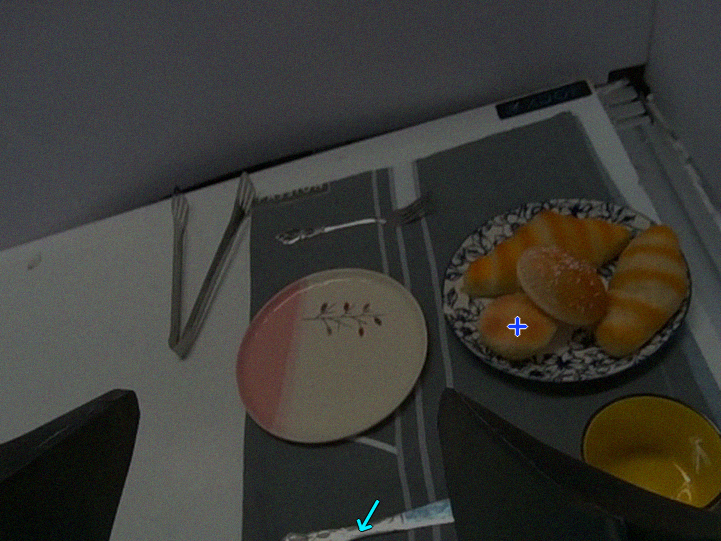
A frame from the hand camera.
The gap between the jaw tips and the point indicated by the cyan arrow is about 0.381 metres.
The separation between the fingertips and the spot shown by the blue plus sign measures 0.401 metres.
